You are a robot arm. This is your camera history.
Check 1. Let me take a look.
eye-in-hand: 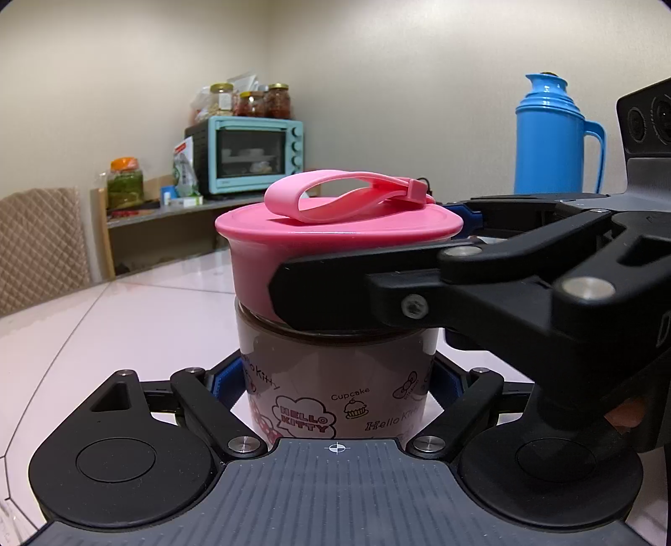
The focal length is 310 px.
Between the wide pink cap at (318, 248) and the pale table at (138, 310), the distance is 360 mm.
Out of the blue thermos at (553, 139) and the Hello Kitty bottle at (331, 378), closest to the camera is the Hello Kitty bottle.
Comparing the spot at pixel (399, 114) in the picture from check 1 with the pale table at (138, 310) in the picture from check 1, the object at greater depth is the spot at pixel (399, 114) in the picture from check 1.
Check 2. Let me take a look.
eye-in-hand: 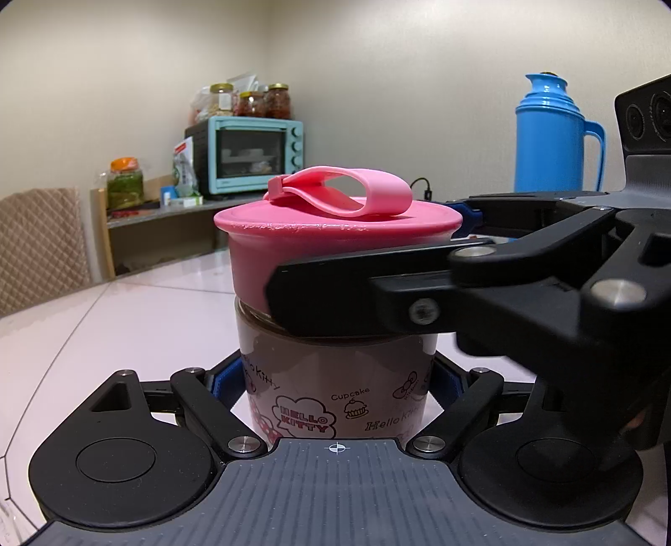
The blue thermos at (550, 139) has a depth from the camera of 356 mm.
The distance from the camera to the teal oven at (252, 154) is 1142 mm.
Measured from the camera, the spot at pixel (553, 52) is 598 mm away.
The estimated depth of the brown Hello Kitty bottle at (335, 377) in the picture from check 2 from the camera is 87 mm.
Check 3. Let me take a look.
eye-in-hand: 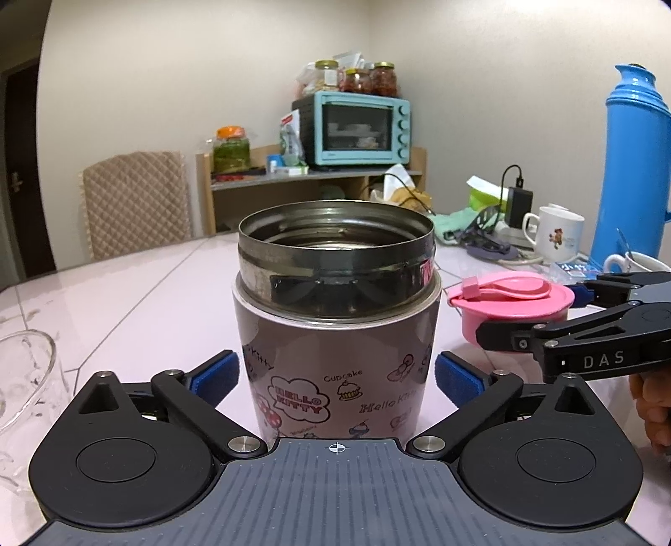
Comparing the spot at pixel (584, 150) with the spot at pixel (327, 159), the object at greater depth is the spot at pixel (327, 159).
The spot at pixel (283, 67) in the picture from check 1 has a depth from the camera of 1234 mm.
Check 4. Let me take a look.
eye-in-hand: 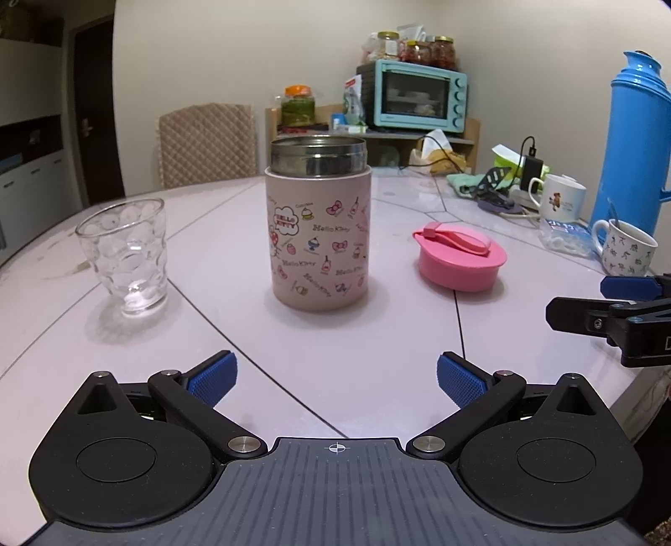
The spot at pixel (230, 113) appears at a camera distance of 1115 mm.
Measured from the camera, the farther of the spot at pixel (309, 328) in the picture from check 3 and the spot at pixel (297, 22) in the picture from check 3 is the spot at pixel (297, 22) in the picture from check 3.
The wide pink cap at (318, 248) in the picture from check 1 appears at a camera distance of 78 mm.
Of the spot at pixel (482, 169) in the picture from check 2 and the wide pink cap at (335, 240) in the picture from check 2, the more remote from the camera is the spot at pixel (482, 169) in the picture from check 2.
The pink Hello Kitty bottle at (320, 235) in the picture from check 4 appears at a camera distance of 224 mm.
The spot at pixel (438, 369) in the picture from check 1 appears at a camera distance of 107 mm.
